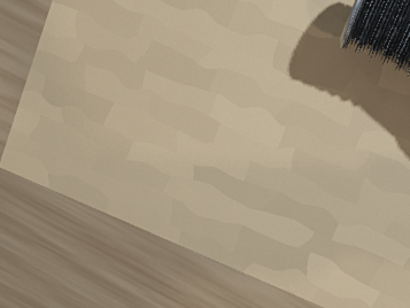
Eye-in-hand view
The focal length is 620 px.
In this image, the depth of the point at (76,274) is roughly 9.3 in.
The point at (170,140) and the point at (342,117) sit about 2.4 in from each other.
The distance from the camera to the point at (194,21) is 8.5 in.
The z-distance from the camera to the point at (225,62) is 8.5 in.
